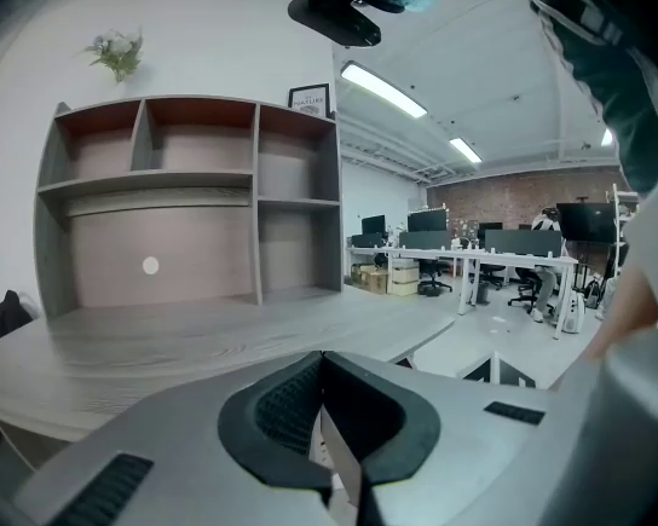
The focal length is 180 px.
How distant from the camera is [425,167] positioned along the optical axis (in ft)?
13.261

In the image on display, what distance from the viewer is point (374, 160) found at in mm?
3747

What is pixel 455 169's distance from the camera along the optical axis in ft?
13.034

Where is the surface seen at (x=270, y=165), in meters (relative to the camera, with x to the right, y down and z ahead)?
(-0.196, -0.334, 0.558)

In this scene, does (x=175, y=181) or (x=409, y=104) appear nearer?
(x=175, y=181)

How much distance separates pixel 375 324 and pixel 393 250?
2683 mm

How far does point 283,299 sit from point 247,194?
347 mm

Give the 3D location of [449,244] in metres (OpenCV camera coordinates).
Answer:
(1.554, -0.237, 2.133)

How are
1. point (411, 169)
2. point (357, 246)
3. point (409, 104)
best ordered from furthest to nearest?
point (411, 169), point (357, 246), point (409, 104)

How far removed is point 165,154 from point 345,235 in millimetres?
3626

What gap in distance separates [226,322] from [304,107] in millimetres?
736

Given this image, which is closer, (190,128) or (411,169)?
(190,128)

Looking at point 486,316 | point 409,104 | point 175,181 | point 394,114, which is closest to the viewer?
point 175,181

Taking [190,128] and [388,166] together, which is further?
[388,166]

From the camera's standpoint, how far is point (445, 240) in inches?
85.25

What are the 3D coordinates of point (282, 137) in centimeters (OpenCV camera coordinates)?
(-16.2, -45.1, 56.7)

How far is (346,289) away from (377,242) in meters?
2.766

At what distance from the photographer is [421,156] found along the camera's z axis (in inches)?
139.43

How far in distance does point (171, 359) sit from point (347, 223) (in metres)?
3.888

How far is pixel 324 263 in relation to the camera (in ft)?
2.169

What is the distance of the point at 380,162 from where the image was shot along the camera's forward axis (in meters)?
3.819

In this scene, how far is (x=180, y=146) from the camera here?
40.8cm

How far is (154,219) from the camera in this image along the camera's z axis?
0.397 metres
